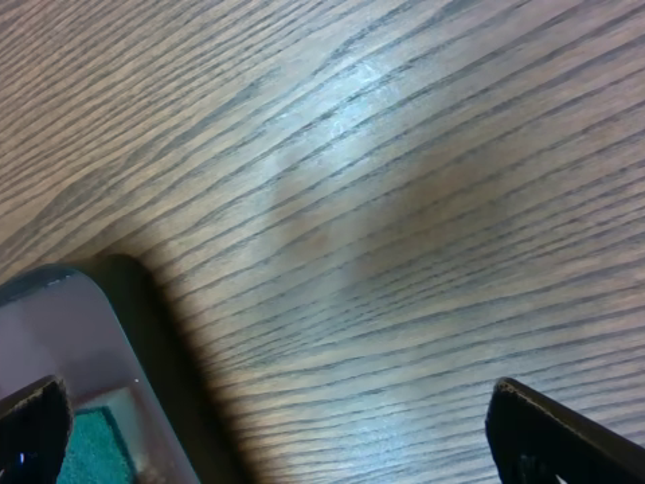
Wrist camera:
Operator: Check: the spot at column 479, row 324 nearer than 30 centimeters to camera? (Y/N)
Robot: Y
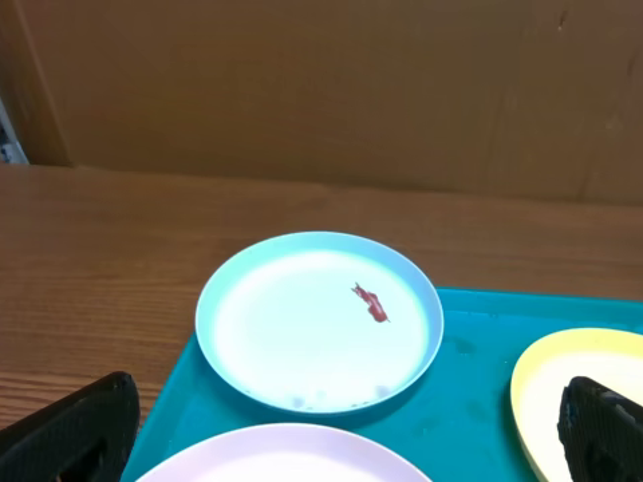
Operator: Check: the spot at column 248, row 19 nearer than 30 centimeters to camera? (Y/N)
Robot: N
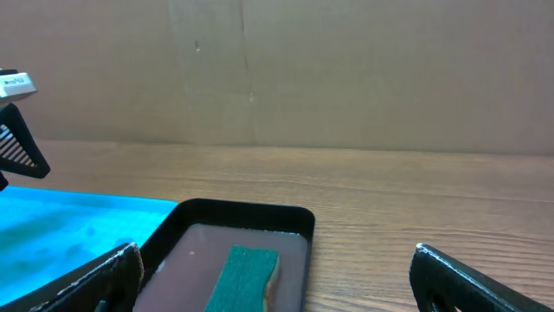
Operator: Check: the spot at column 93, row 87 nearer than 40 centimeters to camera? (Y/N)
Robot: N
